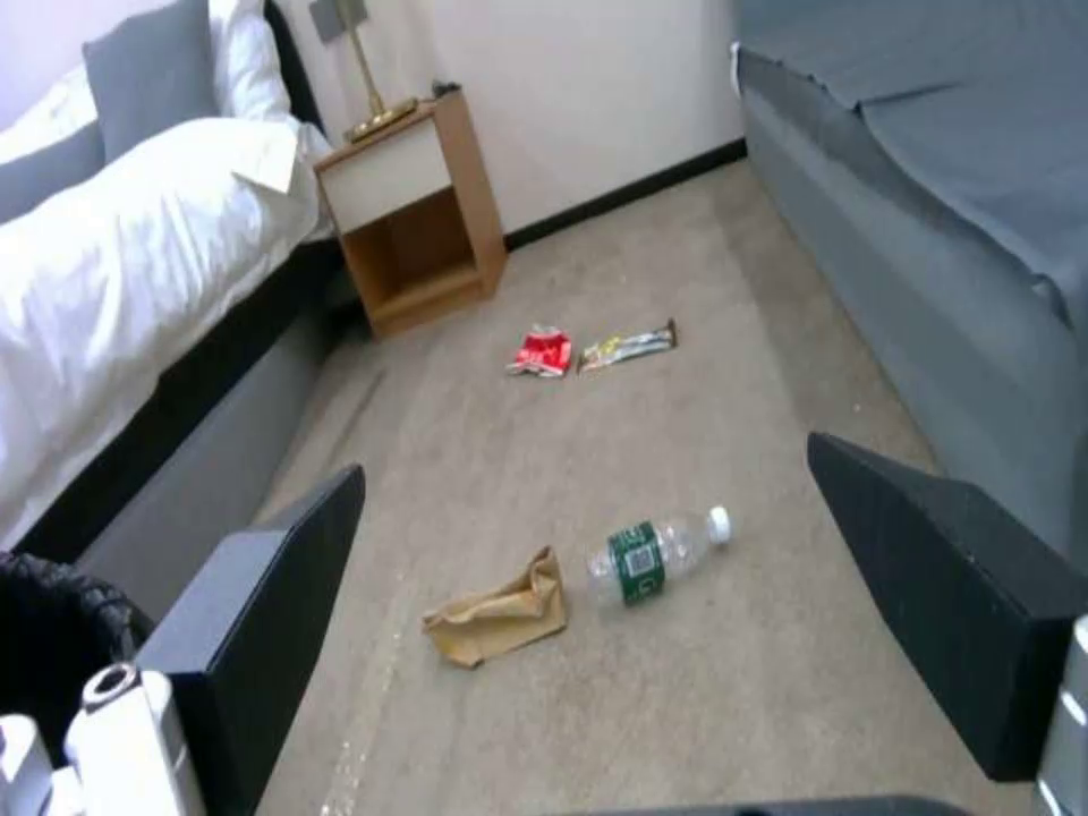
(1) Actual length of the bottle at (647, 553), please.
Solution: 180 mm
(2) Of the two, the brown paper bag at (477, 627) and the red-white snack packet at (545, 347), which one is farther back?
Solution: the red-white snack packet
